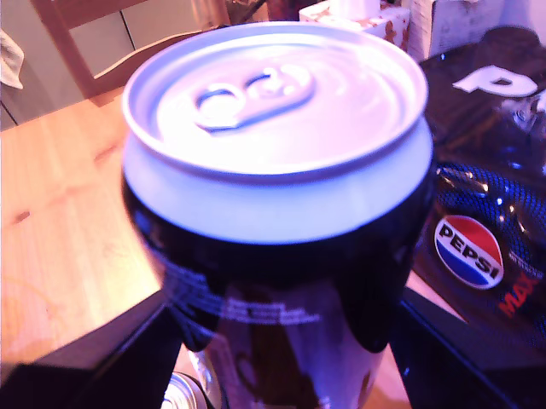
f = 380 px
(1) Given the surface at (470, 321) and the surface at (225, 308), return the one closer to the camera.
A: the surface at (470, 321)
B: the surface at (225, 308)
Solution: B
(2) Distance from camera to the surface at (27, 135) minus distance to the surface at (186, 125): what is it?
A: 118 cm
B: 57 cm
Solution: B
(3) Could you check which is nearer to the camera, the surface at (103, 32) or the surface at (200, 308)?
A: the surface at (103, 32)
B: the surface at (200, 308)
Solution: B
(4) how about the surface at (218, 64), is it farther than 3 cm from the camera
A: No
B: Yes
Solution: B
